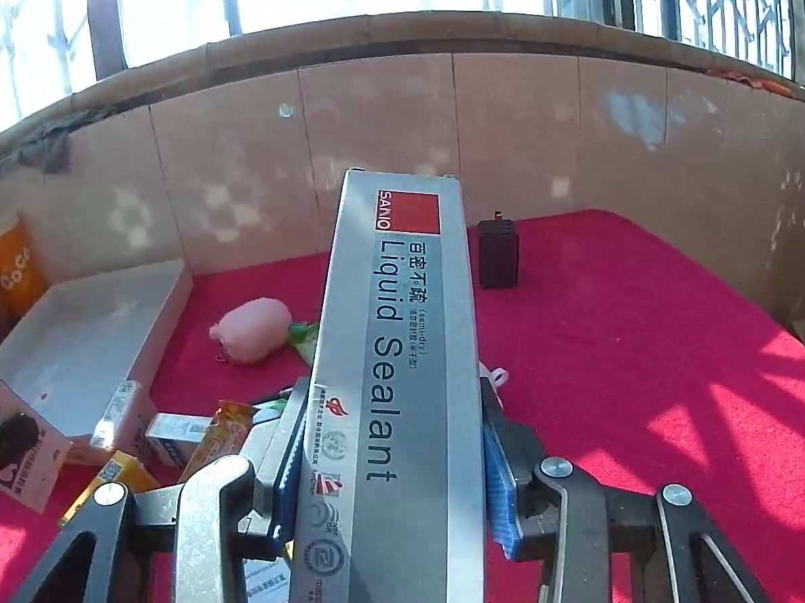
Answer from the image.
Edge to edge, how wide is the pink plush toy? Roughly is fine.
Just about 7 centimeters.
